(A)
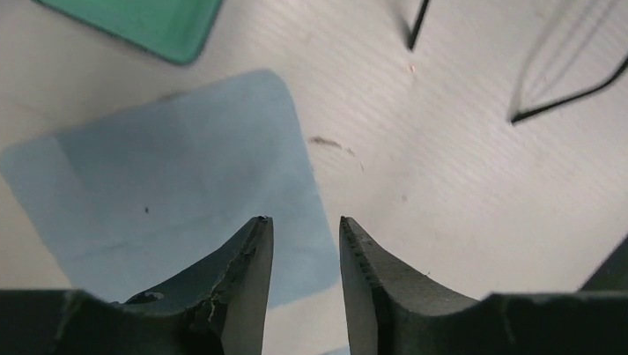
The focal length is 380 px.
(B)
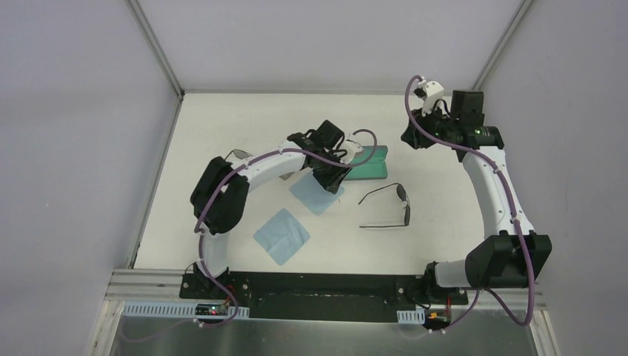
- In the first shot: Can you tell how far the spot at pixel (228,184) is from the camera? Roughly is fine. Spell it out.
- Nineteen centimetres.
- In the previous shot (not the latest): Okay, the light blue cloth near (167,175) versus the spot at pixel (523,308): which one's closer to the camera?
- The spot at pixel (523,308).
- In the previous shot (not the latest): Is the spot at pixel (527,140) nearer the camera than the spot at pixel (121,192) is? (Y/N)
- N.
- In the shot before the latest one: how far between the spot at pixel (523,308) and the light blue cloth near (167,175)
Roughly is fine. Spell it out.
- Eighteen centimetres.
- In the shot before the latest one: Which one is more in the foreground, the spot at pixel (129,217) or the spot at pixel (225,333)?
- The spot at pixel (225,333).
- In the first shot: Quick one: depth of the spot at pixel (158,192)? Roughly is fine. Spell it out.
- Nineteen centimetres.
